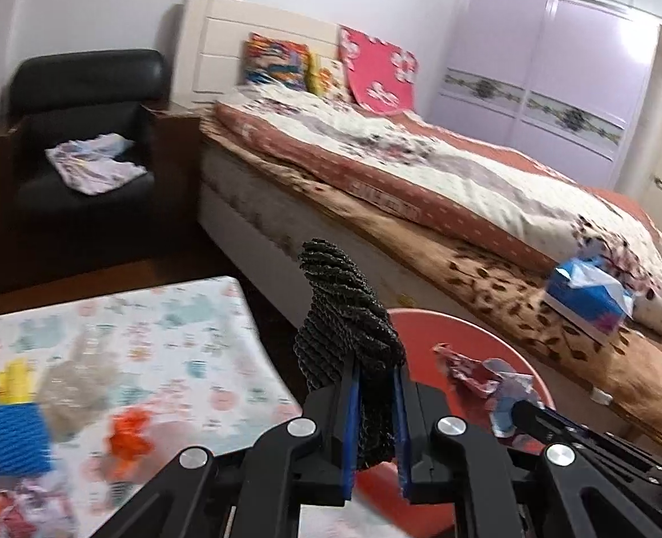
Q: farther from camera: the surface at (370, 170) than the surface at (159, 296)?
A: Yep
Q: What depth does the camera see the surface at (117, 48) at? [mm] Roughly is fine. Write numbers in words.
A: One thousand two hundred fifty millimetres
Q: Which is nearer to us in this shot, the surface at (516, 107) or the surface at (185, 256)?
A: The surface at (185, 256)
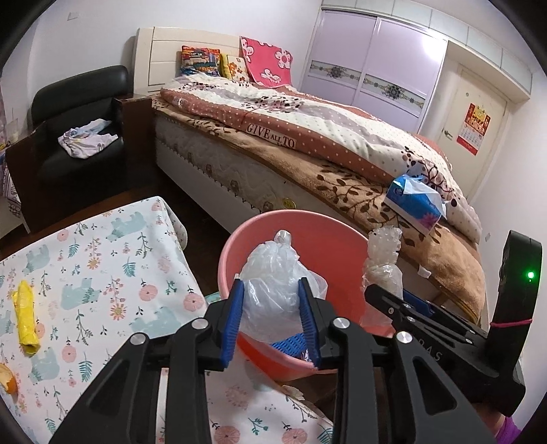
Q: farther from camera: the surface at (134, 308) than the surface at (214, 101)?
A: Nope
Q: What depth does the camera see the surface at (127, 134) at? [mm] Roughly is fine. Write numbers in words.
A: Eight hundred thirty-six millimetres
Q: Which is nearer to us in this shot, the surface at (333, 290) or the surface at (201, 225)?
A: The surface at (333, 290)
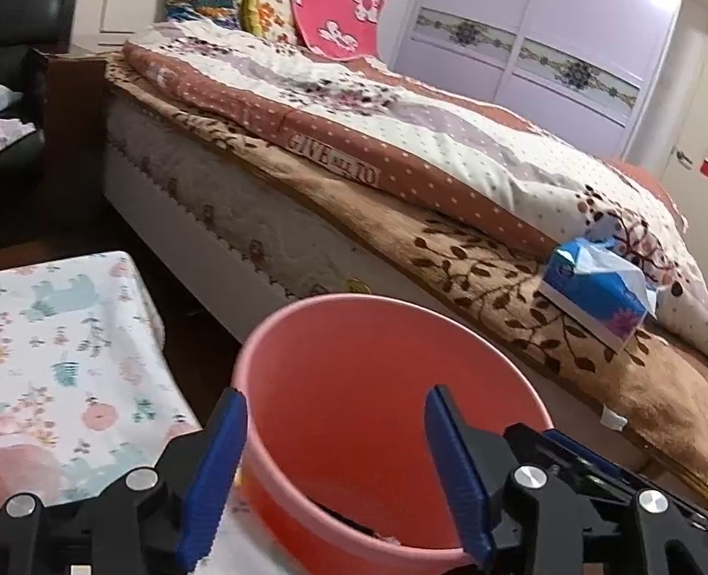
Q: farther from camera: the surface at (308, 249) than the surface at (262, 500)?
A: Yep
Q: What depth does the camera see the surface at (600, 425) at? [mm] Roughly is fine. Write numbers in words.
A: Four hundred forty-two millimetres
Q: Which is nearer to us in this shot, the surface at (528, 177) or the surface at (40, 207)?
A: The surface at (528, 177)
